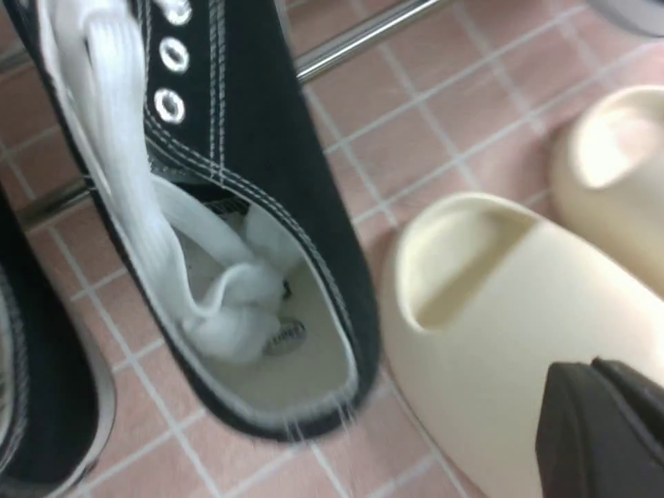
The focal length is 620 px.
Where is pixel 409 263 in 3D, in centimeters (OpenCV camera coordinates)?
(3.6, 0.7, 28.6)

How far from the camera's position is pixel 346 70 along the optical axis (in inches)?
13.51

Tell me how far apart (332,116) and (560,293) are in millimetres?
152

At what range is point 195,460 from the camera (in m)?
0.293

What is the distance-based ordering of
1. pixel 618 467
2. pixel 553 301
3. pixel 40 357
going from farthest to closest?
pixel 553 301, pixel 40 357, pixel 618 467

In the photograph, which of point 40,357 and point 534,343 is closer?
point 40,357

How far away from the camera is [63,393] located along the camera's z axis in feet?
0.582

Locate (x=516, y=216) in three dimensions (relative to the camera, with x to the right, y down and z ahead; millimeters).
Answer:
(88, -15, 296)

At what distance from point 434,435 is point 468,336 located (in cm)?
5.9

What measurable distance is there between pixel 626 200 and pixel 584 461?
0.765 feet

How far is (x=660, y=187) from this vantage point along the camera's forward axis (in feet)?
0.926

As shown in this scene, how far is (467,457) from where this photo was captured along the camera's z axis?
0.286 meters

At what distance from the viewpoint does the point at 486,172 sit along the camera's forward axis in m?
0.335

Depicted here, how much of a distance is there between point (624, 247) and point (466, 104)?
0.114 meters

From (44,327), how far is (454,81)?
0.835 feet

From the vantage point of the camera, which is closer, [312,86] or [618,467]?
[618,467]

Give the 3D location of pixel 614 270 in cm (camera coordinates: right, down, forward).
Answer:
(11.5, 0.9, 25.3)

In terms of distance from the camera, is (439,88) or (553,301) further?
(439,88)

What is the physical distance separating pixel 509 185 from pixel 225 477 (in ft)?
0.677

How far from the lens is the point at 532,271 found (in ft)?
0.855

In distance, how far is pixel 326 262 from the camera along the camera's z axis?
163 mm

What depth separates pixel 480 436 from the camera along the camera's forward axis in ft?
0.911

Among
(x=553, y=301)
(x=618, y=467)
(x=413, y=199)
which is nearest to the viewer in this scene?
(x=618, y=467)
